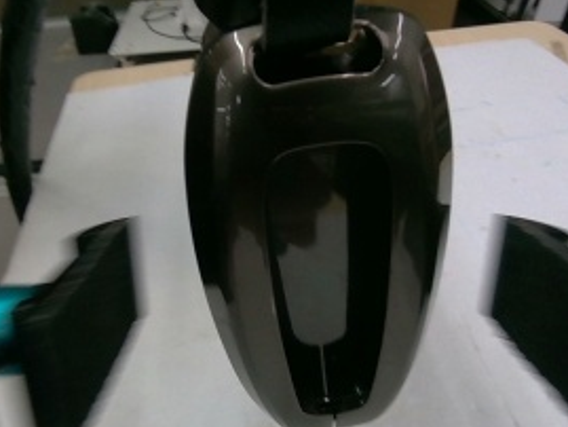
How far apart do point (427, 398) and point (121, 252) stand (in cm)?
17.2

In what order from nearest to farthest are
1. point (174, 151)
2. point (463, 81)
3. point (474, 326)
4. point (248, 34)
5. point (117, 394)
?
point (248, 34)
point (117, 394)
point (474, 326)
point (174, 151)
point (463, 81)

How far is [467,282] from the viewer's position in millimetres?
272

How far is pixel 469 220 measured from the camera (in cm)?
31.1

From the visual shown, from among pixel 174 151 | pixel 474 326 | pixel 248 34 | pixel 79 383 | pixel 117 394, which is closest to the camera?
pixel 248 34

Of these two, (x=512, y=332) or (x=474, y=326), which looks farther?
(x=474, y=326)

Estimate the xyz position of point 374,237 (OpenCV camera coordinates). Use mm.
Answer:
(13, 4, 68)

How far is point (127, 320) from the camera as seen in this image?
0.370ft

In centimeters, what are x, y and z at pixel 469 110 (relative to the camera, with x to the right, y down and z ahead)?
(16.5, -9.1, 41.8)

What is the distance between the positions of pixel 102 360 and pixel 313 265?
0.057m

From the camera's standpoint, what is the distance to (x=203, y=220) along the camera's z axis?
6.2 cm

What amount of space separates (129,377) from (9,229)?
1333mm

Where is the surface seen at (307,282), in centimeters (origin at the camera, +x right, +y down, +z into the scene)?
(0.4, 1.1, 7.1)

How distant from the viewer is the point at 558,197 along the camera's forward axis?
327 mm

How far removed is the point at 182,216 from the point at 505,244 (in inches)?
9.66

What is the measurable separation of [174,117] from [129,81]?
10.1 centimetres

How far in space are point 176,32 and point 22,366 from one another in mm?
2476

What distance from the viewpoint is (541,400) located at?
218mm

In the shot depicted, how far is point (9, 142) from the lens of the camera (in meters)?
0.287

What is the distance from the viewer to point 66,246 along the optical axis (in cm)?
30.3

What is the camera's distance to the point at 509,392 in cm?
22.1

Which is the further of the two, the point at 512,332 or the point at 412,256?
the point at 512,332

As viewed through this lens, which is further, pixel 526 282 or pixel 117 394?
pixel 117 394
